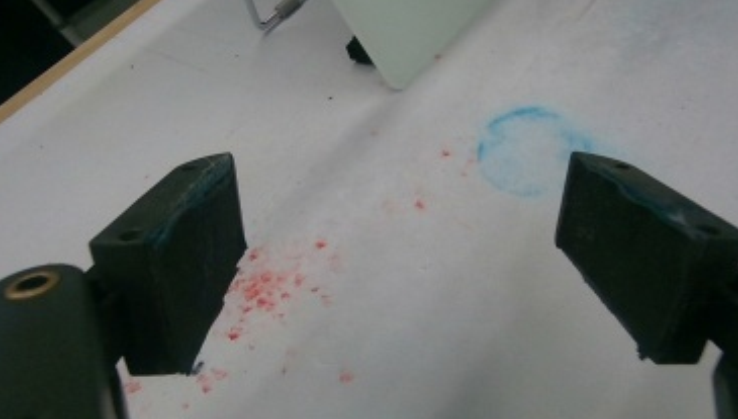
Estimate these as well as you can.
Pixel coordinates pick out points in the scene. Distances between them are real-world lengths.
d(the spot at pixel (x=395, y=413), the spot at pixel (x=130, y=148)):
236 millimeters
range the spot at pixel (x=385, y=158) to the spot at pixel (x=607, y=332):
117 millimeters
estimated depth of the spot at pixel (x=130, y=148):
280 millimeters
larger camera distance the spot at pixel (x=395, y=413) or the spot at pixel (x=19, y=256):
The spot at pixel (x=19, y=256)
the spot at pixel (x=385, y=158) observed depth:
207 millimeters
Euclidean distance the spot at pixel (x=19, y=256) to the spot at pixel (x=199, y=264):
232 millimeters
